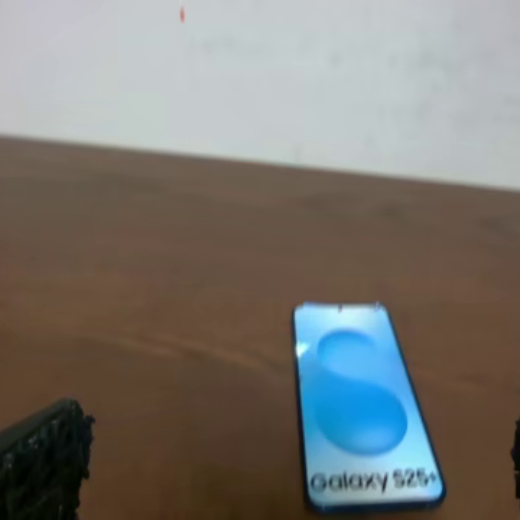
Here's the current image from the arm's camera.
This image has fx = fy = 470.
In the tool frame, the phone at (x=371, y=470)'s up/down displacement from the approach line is one hundred forty-three millimetres down.
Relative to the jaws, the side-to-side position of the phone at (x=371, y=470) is thirty-six millimetres to the right.
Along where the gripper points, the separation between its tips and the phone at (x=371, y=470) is one hundred eight millimetres.
